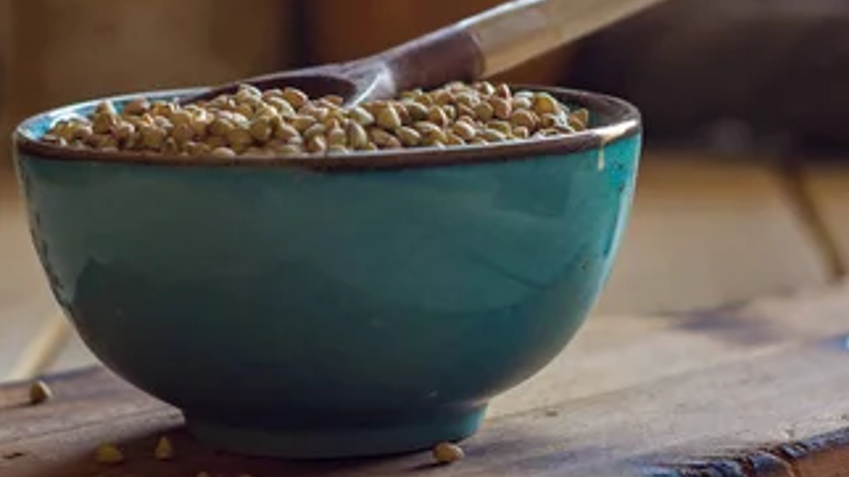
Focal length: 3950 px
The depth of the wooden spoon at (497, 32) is 883 mm.
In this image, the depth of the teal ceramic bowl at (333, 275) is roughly 788 mm.
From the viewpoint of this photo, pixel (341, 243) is 786 mm away.
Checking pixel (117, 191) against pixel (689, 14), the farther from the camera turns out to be pixel (689, 14).
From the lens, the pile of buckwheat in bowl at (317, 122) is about 821 mm away.
